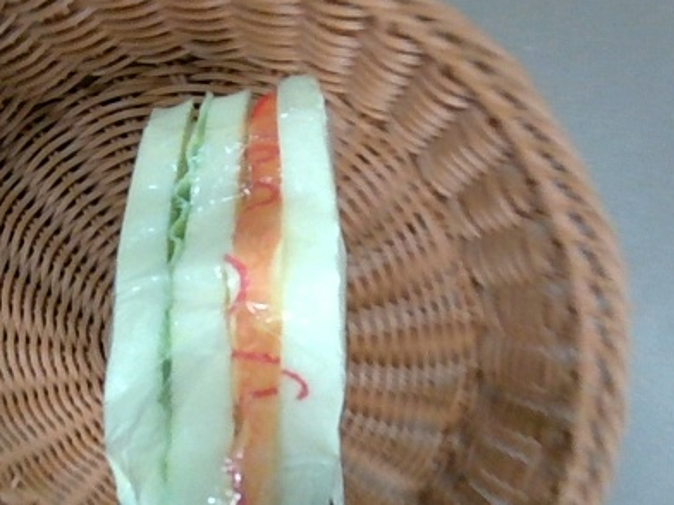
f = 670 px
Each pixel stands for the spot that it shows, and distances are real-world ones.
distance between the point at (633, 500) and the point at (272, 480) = 22.2 centimetres
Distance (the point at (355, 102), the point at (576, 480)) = 14.8 centimetres
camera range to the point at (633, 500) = 28.5 centimetres
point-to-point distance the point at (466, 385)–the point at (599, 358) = 5.8 centimetres
